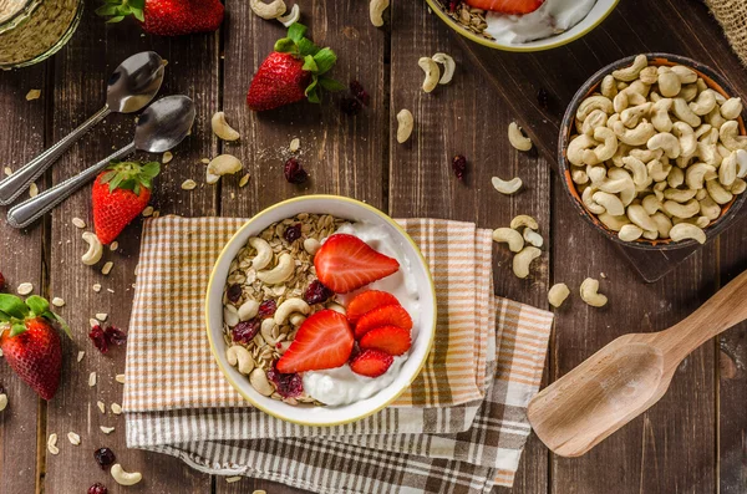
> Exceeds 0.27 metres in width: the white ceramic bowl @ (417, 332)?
No
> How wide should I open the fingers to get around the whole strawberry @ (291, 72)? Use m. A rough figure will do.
I'd put it at 0.04 metres.
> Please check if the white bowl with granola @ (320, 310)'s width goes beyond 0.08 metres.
Yes
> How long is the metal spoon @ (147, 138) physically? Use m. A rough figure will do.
I'd put the metal spoon @ (147, 138) at 0.14 metres.
